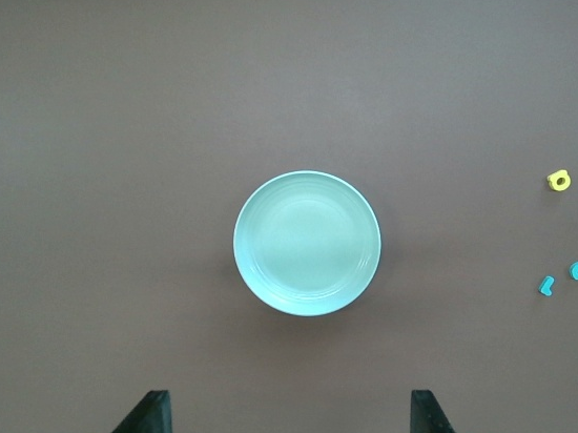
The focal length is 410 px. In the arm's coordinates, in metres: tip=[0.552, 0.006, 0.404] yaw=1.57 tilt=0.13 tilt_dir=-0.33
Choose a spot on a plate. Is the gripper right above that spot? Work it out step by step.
Plate: pixel (306, 243)
Going straight down, the gripper lands at: (322, 227)
Offset right in the image ≈ -0.023 m
Offset up in the image ≈ -0.021 m
Image right, in the arm's axes = (cos(yaw), sin(yaw)) = (cos(1.57), sin(1.57)) = (0.001, 1.000)
Image up, in the arm's axes = (-sin(yaw), cos(yaw)) = (-1.000, 0.001)
Move = offset right × image right + offset up × image up = -0.023 × (0.001, 1.000) + (-0.021) × (-1.000, 0.001) = (0.021, -0.023) m
Goal = tip + move = (0.552, 0.006) + (0.021, -0.023) = (0.573, -0.017) m
Distance to move = √(0.021² + (-0.023)²) = 0.031 m
Lined up (within 0.02 m)? 0.031 ≥ 0.02, so no
